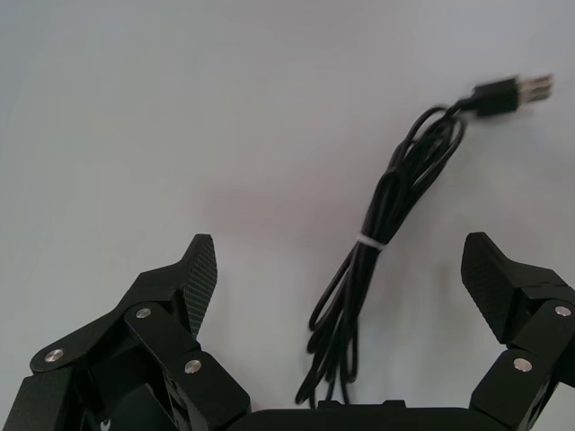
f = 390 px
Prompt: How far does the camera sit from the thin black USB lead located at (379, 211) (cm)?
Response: approx. 16.9 cm

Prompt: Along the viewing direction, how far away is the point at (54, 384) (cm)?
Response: approx. 8.8 cm

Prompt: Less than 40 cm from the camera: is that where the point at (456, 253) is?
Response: yes

